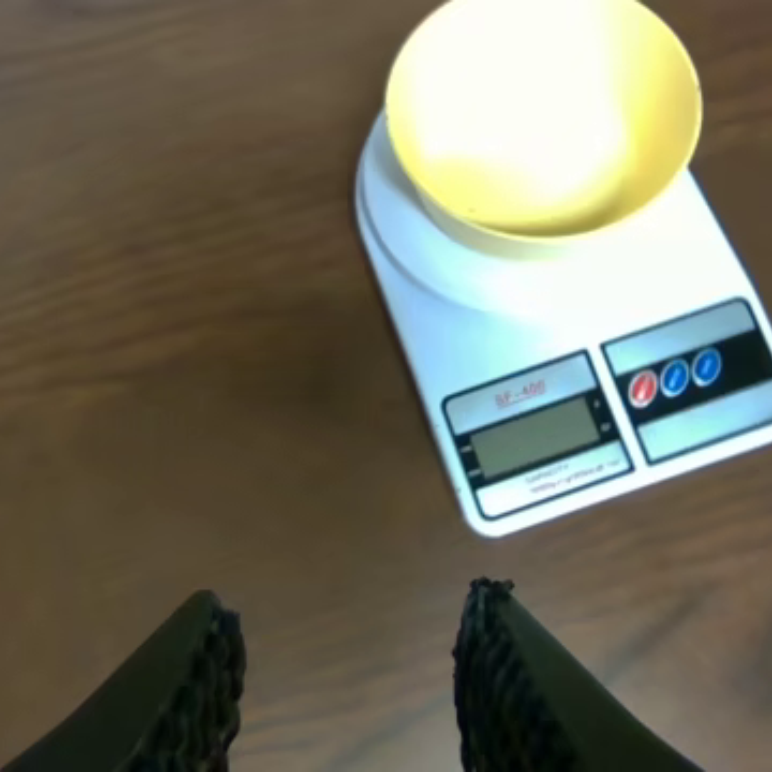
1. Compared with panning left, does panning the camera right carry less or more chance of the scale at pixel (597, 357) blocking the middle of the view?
More.
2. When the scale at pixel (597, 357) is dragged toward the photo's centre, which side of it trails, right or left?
Right.
